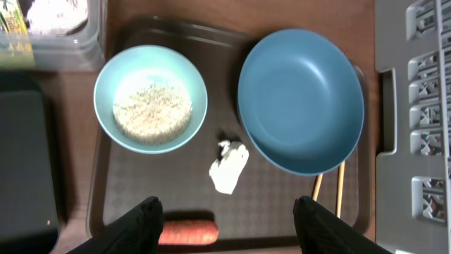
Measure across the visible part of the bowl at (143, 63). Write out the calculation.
Real size ~ 11.9 cm
Opposite edges: (94, 99), (207, 99)
Size in pixels = 207 - 94 = 113 px
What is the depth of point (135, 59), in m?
0.262
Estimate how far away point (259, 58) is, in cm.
32.2
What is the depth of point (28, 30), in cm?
24.7
